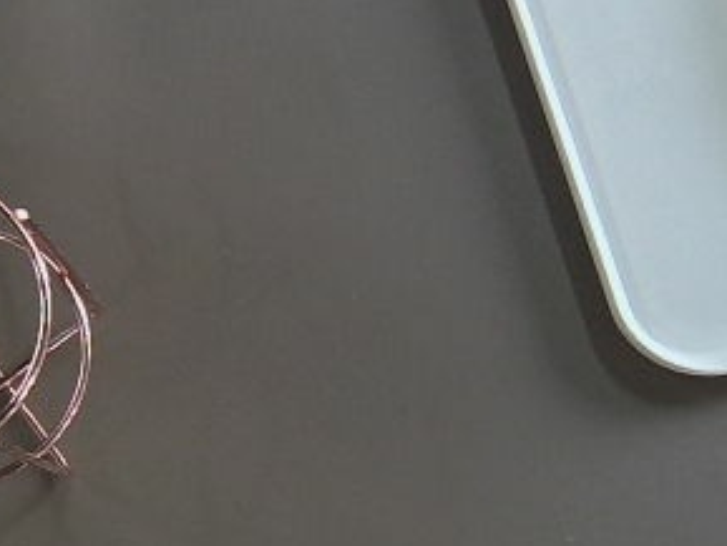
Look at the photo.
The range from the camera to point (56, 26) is 18 inches.
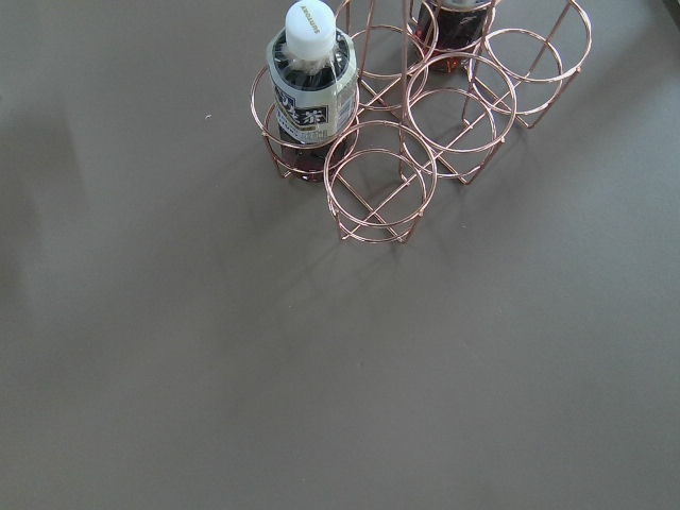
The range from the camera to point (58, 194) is 20 inches.
